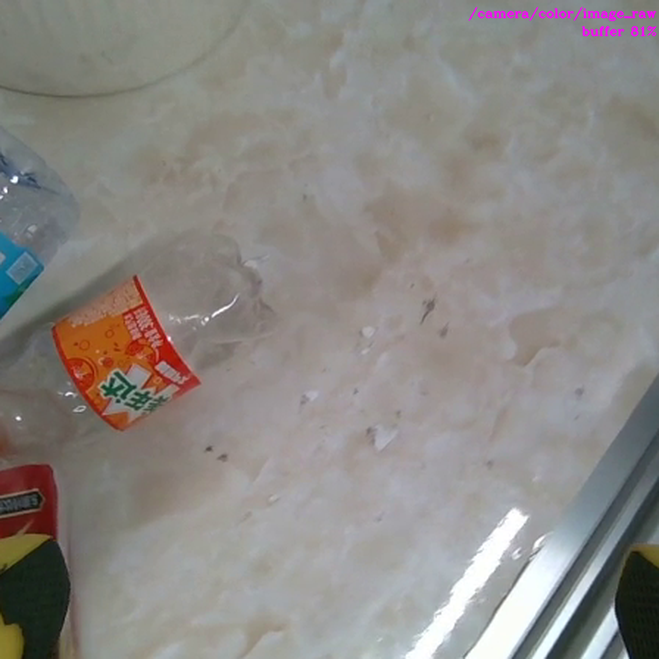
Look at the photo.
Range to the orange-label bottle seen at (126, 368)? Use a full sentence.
The z-distance from the camera to the orange-label bottle seen at (126, 368) is 231 mm.
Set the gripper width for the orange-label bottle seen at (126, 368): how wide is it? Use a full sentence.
In reality, the orange-label bottle seen at (126, 368) is 40 mm wide.
